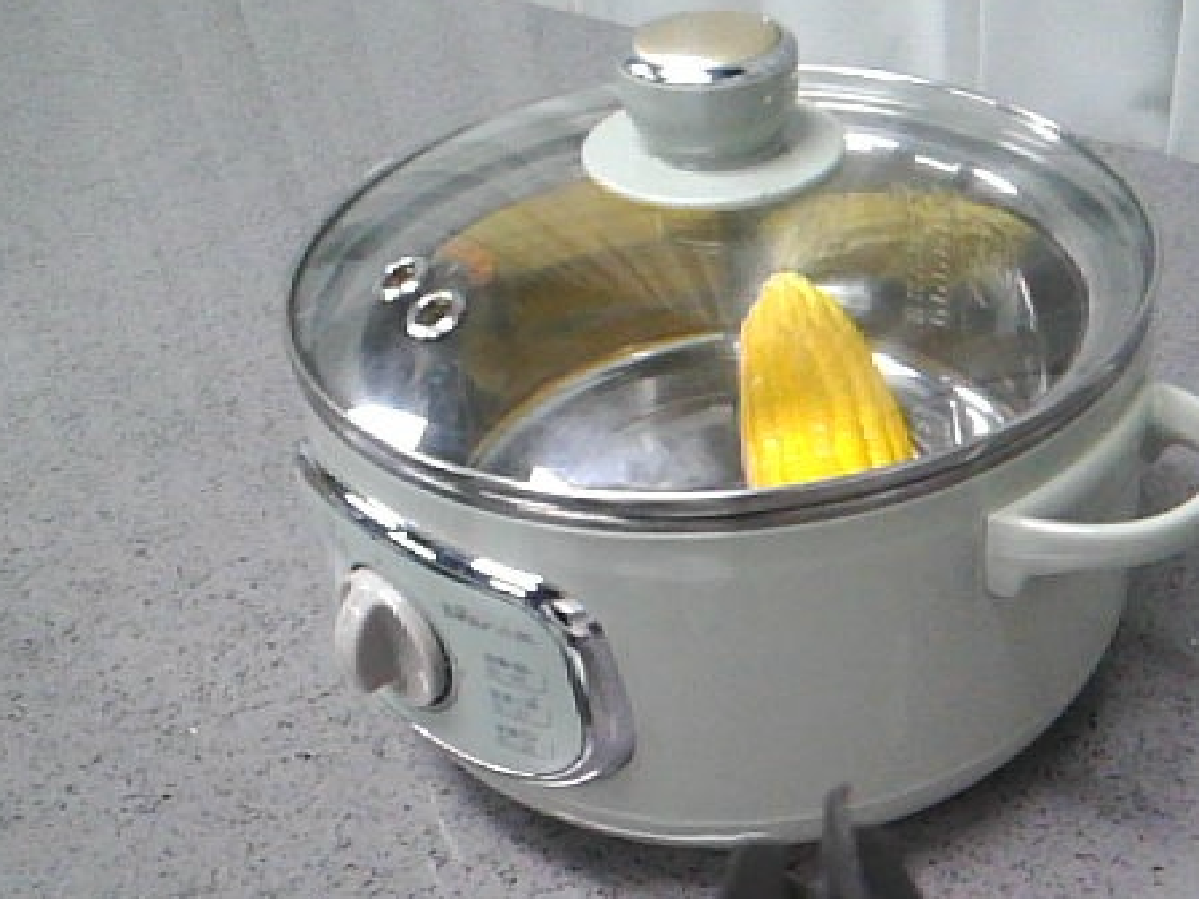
(1) In standard image coordinates, is the x value of the corn near 820,416 greater than half the image width?
Solution: yes
(2) Should a rope on the corn near 820,416 be pulled rightwards to centre it in the frame?
Solution: no
